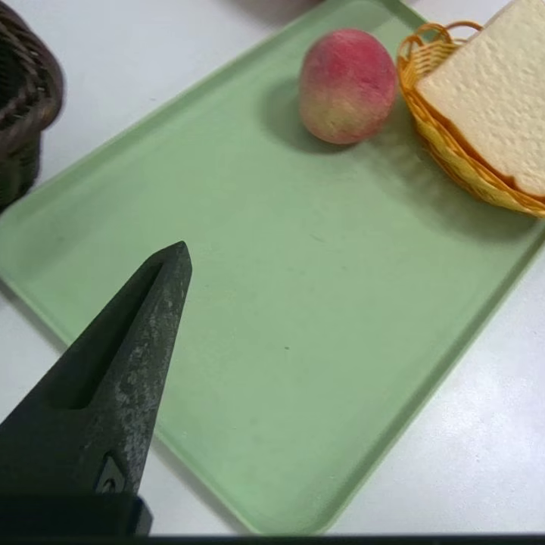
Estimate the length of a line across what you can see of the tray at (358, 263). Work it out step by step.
Real size ≈ 27.1 cm
Edges: (167, 103), (439, 381)
Size in the image = √((439 − 167)² + (381 − 103)²) = 389 px
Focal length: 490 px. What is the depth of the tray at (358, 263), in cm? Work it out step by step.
Distance from the camera = focal length × real size ÷ size in the image = 490 × 27.1 ÷ 389 = 34.1 cm
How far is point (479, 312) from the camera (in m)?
0.34
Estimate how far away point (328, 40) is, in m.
0.32
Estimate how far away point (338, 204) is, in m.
0.35
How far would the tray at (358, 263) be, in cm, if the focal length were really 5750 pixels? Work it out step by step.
Distance from the camera = focal length × real size ÷ size in the image = 5750 × 27.1 ÷ 389 = 400.6 cm
